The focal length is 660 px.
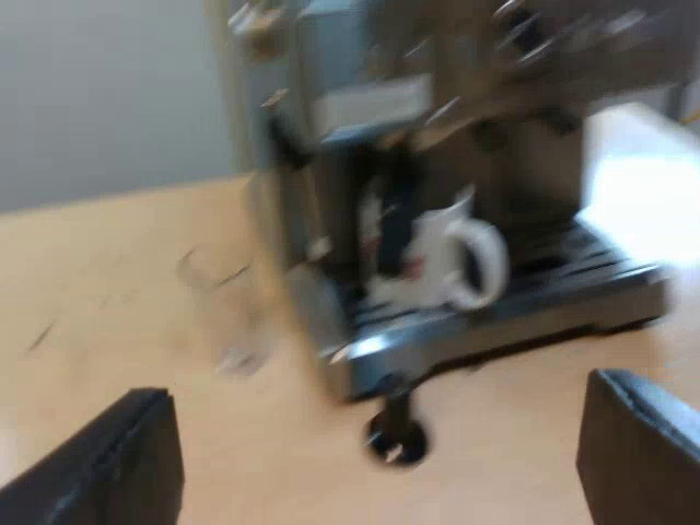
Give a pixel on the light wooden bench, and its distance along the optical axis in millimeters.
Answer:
(120, 328), 604 millimeters

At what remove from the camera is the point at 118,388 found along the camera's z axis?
1.791ft

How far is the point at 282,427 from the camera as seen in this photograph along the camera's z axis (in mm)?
510

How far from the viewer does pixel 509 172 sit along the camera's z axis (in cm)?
60.5

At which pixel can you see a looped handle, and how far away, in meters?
(496, 263), 0.481 meters

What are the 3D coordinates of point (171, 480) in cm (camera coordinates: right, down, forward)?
(-3.2, 3.4, 11.4)

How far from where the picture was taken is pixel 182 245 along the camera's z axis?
2.312 ft

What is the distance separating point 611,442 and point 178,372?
0.493 metres

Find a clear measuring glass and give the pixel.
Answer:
[225,313]

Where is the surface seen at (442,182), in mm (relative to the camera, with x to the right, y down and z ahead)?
(65, -75, 512)

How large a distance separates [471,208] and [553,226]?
0.082m

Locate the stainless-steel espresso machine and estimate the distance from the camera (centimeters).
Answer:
[361,98], 39.8 centimeters

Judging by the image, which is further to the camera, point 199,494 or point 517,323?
point 517,323

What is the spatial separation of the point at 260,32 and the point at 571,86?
20.9 cm

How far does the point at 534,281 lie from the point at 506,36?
0.222 metres

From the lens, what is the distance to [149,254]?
2.274 ft

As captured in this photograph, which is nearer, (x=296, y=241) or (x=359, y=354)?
(x=359, y=354)

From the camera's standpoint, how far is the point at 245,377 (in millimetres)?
552

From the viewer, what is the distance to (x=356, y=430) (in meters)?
0.506

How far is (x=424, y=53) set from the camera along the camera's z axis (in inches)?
15.64

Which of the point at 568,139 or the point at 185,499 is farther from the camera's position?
the point at 568,139
